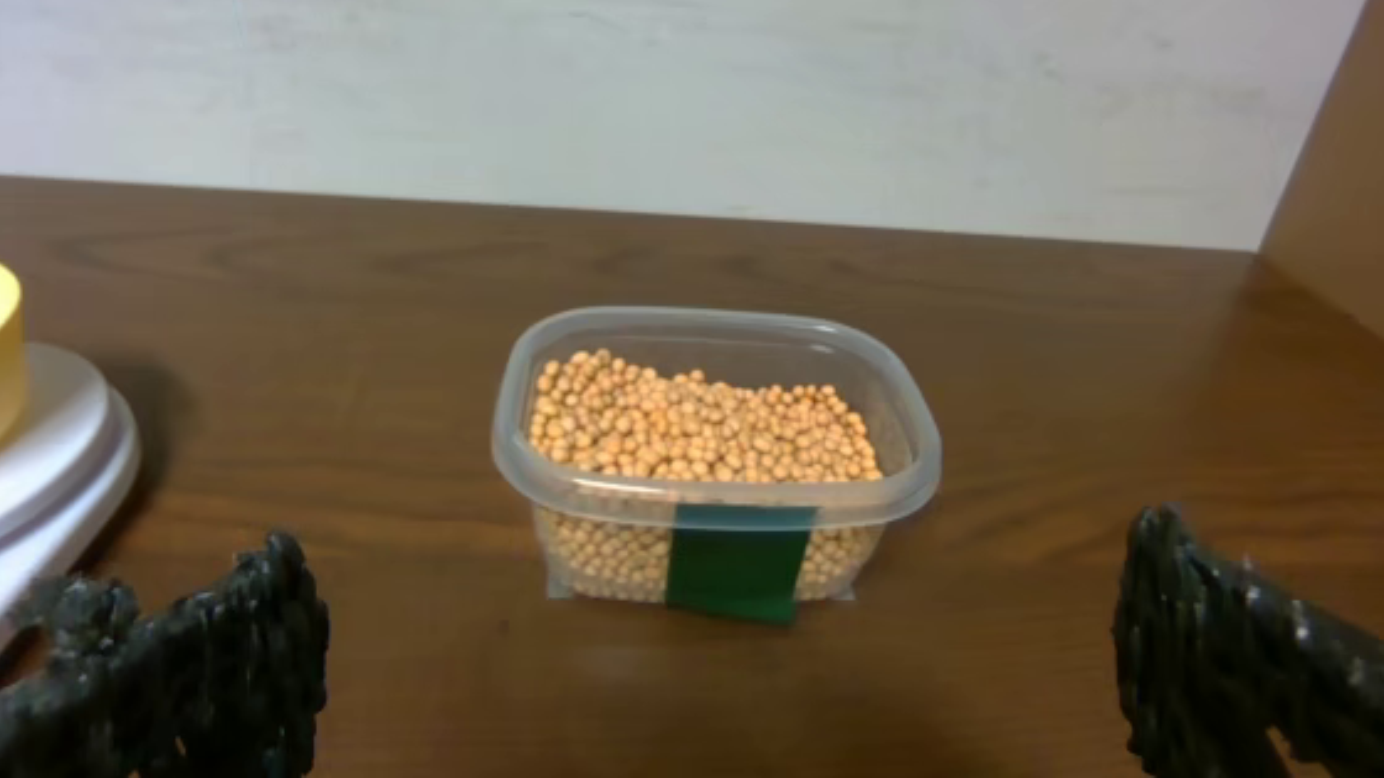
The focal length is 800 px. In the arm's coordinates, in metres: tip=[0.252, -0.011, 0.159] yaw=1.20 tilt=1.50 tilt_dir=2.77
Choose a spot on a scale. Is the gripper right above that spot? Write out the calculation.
Scale: pixel (11, 517)
Going straight down, the gripper lands: below the picture
Gap right in the picture ≈ -0.222 m
Gap up in the picture ≈ 0.135 m
Picture right, in the arm's axes = (cos(yaw), sin(yaw)) = (cos(1.20), sin(1.20)) = (0.362, 0.932)
Picture up, in the arm's axes = (-sin(yaw), cos(yaw)) = (-0.932, 0.362)
Move = gap right · picture right + gap up · picture up = -0.222 · (0.362, 0.932) + 0.135 · (-0.932, 0.362) = (-0.206, -0.158) m
Goal = tip + move = (0.252, -0.011) + (-0.206, -0.158) = (0.046, -0.169) m
Length of the move = √((-0.206)² + (-0.158)²) = 0.260 m
Lined up (within 0.02 m)? 0.260 ≥ 0.02, so no
